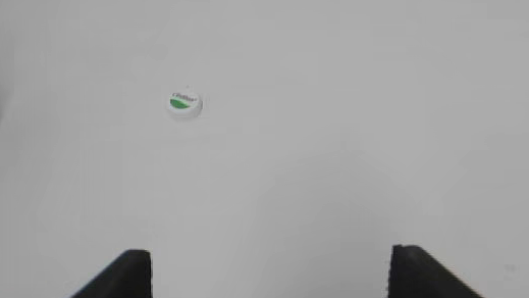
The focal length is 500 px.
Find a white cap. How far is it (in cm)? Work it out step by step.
Pixel: (186, 104)
Opposite edges: (167, 104), (201, 104)
Size in the image = 201 - 167 = 34 px
Physical size ≈ 3.0 cm
Distance = focal length * physical size / size in the image = 500 * 3.0 / 34 = 44.1 cm
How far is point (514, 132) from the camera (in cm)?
44.8
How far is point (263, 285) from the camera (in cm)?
36.1
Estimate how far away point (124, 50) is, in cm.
50.8
